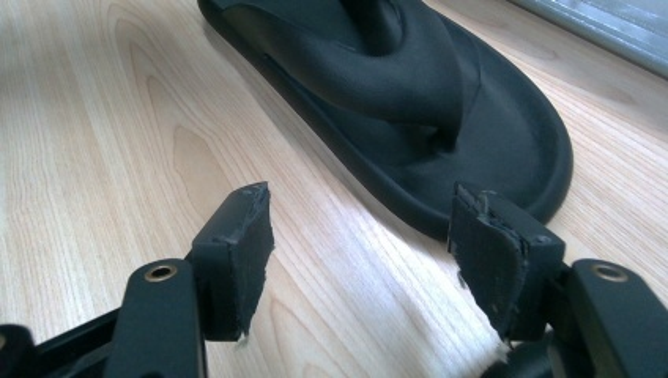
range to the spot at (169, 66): 24 centimeters.
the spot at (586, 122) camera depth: 19 centimeters.
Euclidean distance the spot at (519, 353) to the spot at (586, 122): 15 centimeters.
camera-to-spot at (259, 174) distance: 19 centimeters.
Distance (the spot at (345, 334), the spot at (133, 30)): 28 centimeters.
